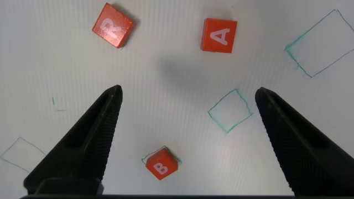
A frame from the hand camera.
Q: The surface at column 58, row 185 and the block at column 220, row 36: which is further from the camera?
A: That's the block at column 220, row 36.
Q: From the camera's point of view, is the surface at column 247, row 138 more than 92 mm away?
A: Yep
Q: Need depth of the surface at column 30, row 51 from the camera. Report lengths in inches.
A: Looks like 7.5 in.
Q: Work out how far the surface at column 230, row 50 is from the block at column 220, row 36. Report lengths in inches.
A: roughly 0.7 in
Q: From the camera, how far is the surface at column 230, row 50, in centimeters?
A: About 17.3 cm from the camera.
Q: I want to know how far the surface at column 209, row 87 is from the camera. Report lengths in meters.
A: The depth is 0.202 m.
